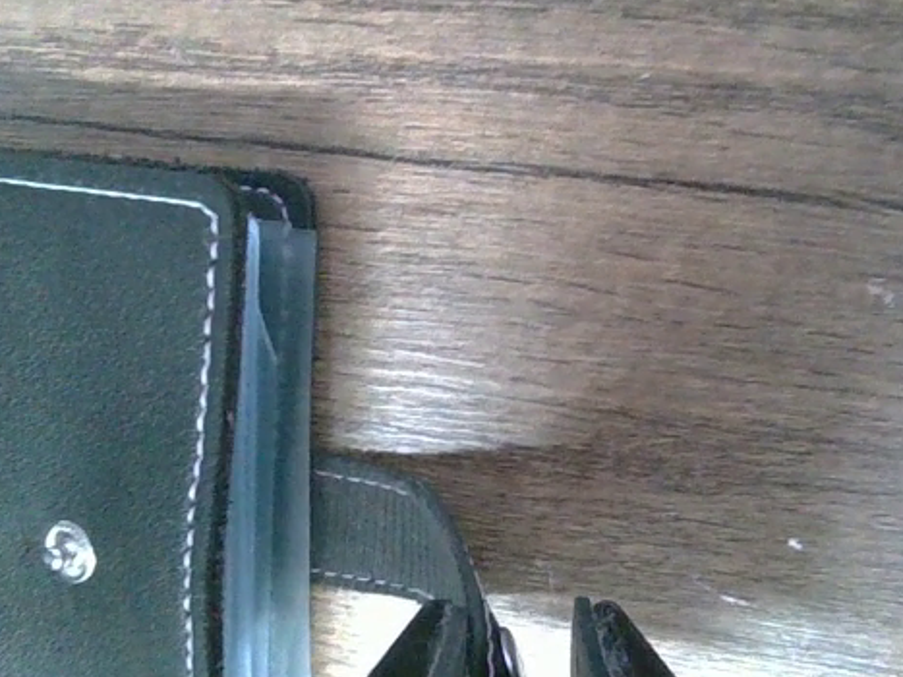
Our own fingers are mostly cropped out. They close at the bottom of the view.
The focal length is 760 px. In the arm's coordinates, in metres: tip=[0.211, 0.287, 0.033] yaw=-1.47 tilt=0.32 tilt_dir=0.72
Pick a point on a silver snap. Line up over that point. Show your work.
Silver snap: pixel (68, 548)
Where the gripper would land: (544, 579)
Error right in the image ≈ -0.060 m
Error up in the image ≈ 0.010 m
Image right, in the arm's axes = (cos(yaw), sin(yaw)) = (cos(-1.47), sin(-1.47)) = (0.101, -0.995)
Image up, in the arm's axes = (-sin(yaw), cos(yaw)) = (0.995, 0.101)
Move = error right * image right + error up * image up = -0.060 * (0.101, -0.995) + 0.010 * (0.995, 0.101) = (0.004, 0.061) m
Goal = tip + move = (0.211, 0.287) + (0.004, 0.061) = (0.215, 0.348) m
Length of the move = sqrt(0.004^2 + 0.061^2) = 0.061 m
Lined up already (within 0.02 m)? 0.061 >= 0.02, so no
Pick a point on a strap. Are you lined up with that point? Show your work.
Strap: pixel (385, 538)
Where the gripper would land: (544, 579)
Error right in the image ≈ -0.023 m
Error up in the image ≈ 0.006 m
Image right, in the arm's axes = (cos(yaw), sin(yaw)) = (cos(-1.47), sin(-1.47)) = (0.101, -0.995)
Image up, in the arm's axes = (-sin(yaw), cos(yaw)) = (0.995, 0.101)
Move = error right * image right + error up * image up = -0.023 * (0.101, -0.995) + 0.006 * (0.995, 0.101) = (0.004, 0.023) m
Goal = tip + move = (0.211, 0.287) + (0.004, 0.023) = (0.215, 0.310) m
Length of the move = sqrt(0.004^2 + 0.023^2) = 0.023 m
Lined up (within 0.02 m)? 0.023 >= 0.02, so no
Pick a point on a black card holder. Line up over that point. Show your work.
Black card holder: pixel (72, 302)
Where the gripper would land: (544, 579)
Error right in the image ≈ -0.056 m
Error up in the image ≈ 0.043 m
Image right, in the arm's axes = (cos(yaw), sin(yaw)) = (cos(-1.47), sin(-1.47)) = (0.101, -0.995)
Image up, in the arm's axes = (-sin(yaw), cos(yaw)) = (0.995, 0.101)
Move = error right * image right + error up * image up = -0.056 * (0.101, -0.995) + 0.043 * (0.995, 0.101) = (0.037, 0.060) m
Goal = tip + move = (0.211, 0.287) + (0.037, 0.060) = (0.248, 0.347) m
Length of the move = sqrt(0.037^2 + 0.060^2) = 0.070 m
Lined up already (within 0.02 m)? 0.070 >= 0.02, so no
